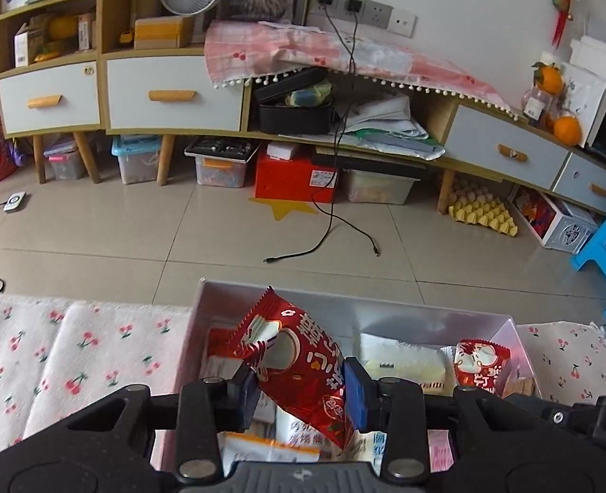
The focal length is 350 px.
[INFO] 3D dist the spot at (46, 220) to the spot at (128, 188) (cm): 27.0
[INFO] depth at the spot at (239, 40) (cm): 74.7
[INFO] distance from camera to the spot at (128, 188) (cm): 95.9
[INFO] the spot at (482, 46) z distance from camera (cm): 95.1
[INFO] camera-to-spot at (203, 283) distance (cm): 22.3
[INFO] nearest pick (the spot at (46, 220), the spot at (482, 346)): spot at (482, 346)
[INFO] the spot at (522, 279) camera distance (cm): 94.1
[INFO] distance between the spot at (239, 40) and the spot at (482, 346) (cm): 82.2
